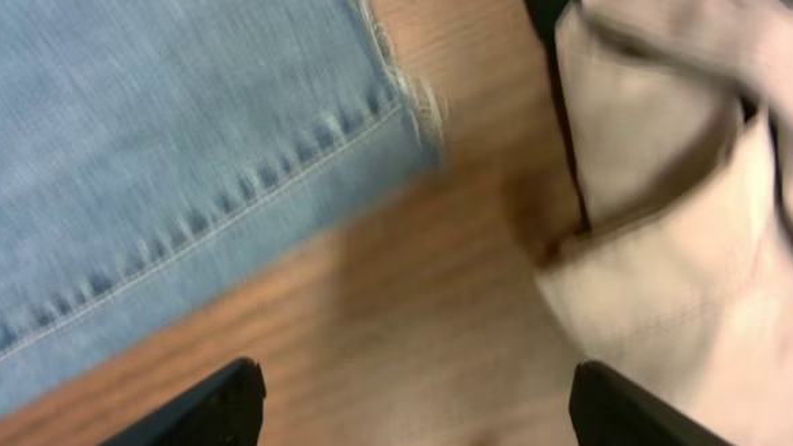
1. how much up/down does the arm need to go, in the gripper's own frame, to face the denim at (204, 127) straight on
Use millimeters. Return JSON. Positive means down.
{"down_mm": -37}
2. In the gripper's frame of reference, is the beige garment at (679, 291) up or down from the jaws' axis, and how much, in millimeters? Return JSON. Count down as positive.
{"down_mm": -10}
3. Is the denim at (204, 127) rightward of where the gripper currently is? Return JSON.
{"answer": false}
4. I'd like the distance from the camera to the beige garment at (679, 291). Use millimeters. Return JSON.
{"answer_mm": 109}
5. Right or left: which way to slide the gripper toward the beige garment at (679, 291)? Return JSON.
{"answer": "right"}
